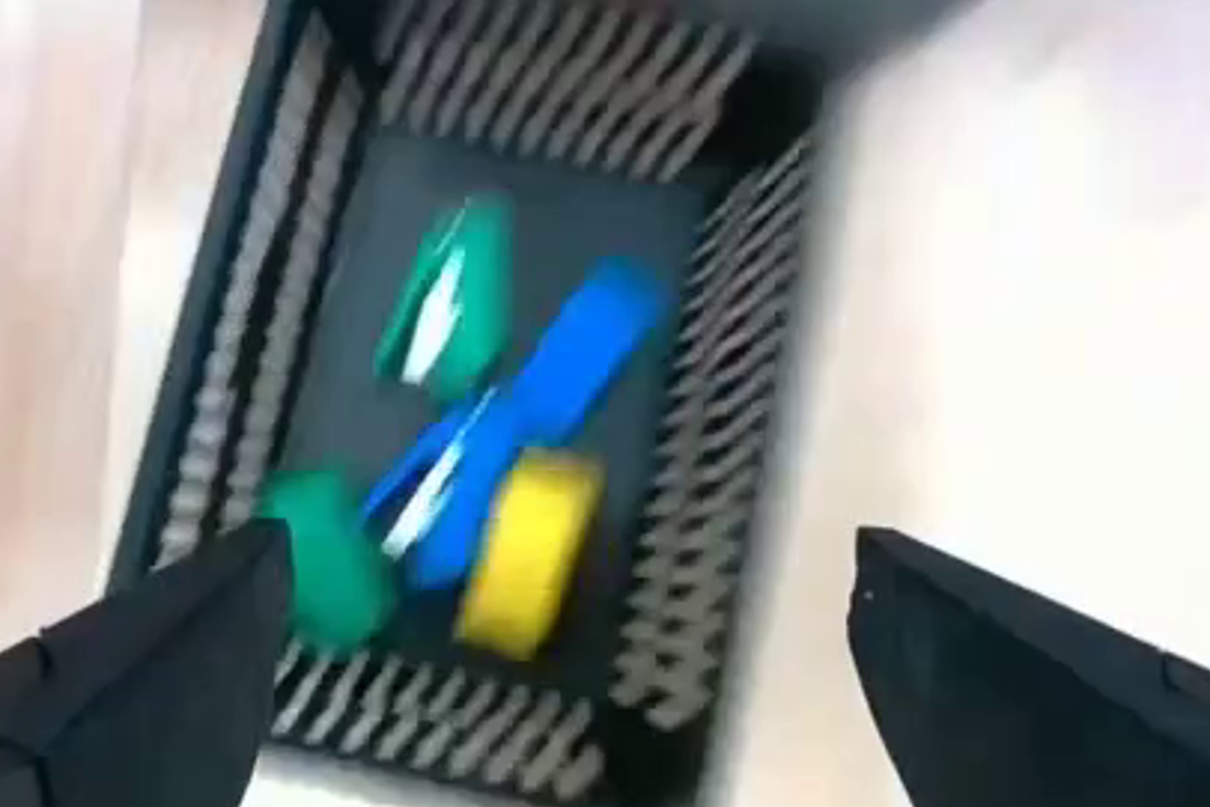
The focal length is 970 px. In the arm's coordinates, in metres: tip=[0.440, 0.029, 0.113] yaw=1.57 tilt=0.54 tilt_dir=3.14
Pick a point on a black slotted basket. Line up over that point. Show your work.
Black slotted basket: pixel (448, 87)
Where the gripper would land: (525, 574)
Gap right in the picture ≈ -0.016 m
Gap up in the picture ≈ 0.110 m
Picture right, in the arm's axes = (cos(yaw), sin(yaw)) = (cos(1.57), sin(1.57)) = (0.001, 1.000)
Picture up, in the arm's axes = (-sin(yaw), cos(yaw)) = (-1.000, 0.001)
Move = gap right × picture right + gap up × picture up = -0.016 × (0.001, 1.000) + 0.110 × (-1.000, 0.001) = (-0.110, -0.016) m
Target = tip + move = (0.440, 0.029) + (-0.110, -0.016) = (0.330, 0.013) m
Distance to move = √((-0.110)² + (-0.016)²) = 0.111 m
Lined up to begin with (within 0.02 m)? 0.111 ≥ 0.02, so no
